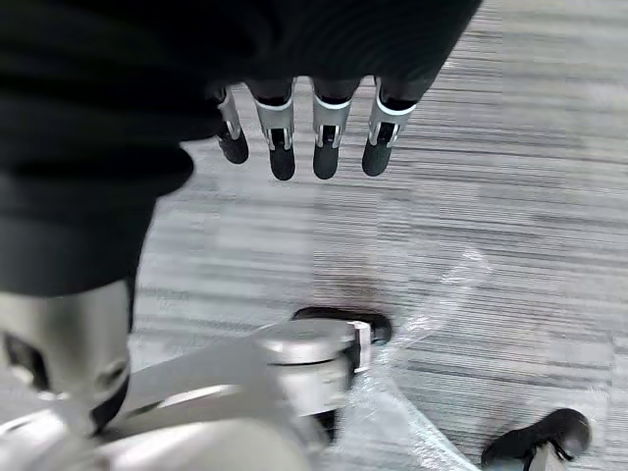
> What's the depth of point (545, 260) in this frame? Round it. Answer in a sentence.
In camera coordinates, point (545, 260) has a depth of 21 inches.
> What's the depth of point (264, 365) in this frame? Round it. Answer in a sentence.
In camera coordinates, point (264, 365) has a depth of 9 inches.
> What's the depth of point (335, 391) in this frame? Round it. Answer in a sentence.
In camera coordinates, point (335, 391) has a depth of 11 inches.
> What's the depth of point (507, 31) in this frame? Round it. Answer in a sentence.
In camera coordinates, point (507, 31) has a depth of 22 inches.
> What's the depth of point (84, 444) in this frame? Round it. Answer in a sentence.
In camera coordinates, point (84, 444) has a depth of 6 inches.
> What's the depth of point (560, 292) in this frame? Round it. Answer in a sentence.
In camera coordinates, point (560, 292) has a depth of 20 inches.
